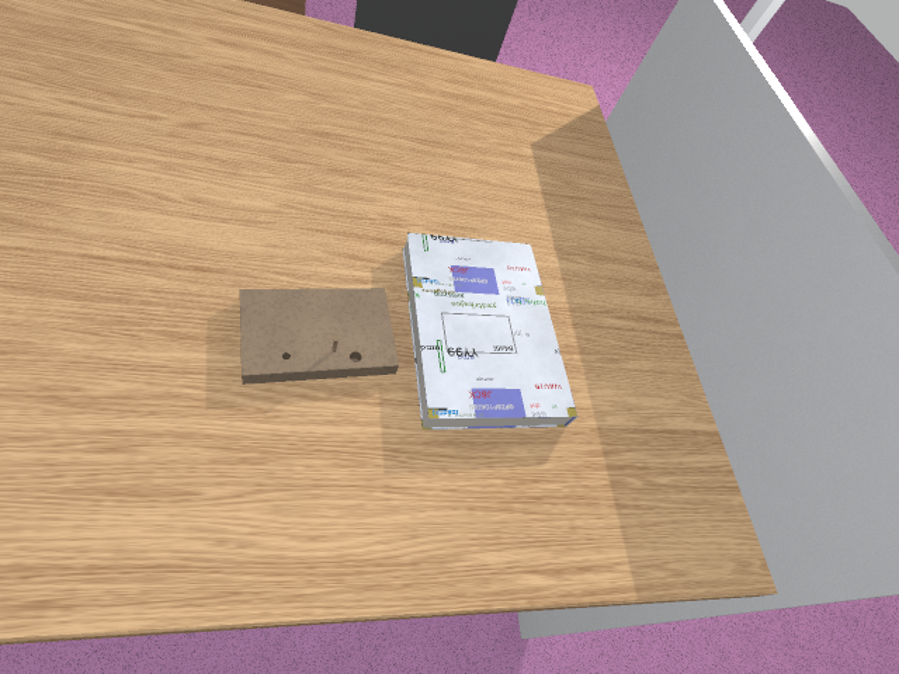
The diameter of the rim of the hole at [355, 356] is 1 cm.
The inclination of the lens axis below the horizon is 54 degrees.
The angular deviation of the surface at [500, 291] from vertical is 90 degrees.
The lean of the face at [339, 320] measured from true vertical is 90 degrees.
